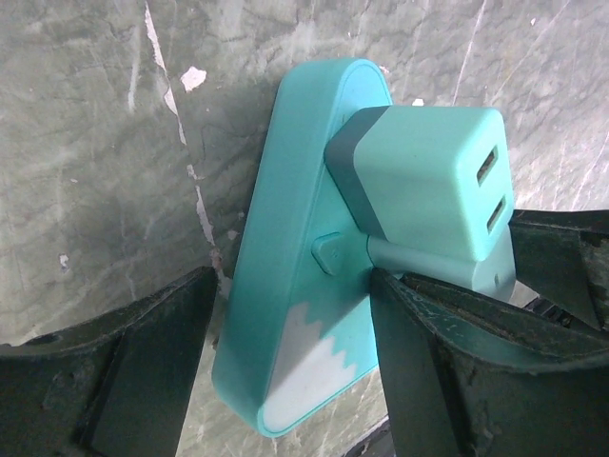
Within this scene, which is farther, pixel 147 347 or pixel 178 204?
pixel 178 204

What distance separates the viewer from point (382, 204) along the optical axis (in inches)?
4.38

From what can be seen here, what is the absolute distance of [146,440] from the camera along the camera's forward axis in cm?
8.9

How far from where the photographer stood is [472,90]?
0.666 ft

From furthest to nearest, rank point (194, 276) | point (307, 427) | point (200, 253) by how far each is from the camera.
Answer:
point (307, 427) > point (200, 253) > point (194, 276)

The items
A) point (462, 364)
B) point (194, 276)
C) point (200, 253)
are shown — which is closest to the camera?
point (462, 364)

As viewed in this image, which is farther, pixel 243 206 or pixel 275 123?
pixel 243 206

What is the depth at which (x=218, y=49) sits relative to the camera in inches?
4.87

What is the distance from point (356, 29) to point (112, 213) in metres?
0.117

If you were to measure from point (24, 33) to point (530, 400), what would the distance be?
0.445ft

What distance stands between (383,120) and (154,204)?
0.269ft

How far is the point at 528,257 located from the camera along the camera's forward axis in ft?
0.440

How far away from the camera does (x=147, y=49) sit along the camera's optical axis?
0.113 m

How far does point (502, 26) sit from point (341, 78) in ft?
0.462

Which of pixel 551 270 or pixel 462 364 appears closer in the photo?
pixel 462 364

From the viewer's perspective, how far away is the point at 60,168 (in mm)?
111

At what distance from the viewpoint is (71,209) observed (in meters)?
0.117

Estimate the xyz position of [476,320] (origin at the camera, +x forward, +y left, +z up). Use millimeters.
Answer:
(107, -50, -26)

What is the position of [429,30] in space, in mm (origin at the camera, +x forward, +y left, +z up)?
(171, -58, 93)

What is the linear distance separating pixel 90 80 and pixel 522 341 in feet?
0.458

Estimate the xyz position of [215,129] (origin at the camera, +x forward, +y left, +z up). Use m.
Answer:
(0.133, 0.031, 0.036)

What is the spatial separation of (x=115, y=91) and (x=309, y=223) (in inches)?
2.81

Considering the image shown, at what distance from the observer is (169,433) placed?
10.5 centimetres
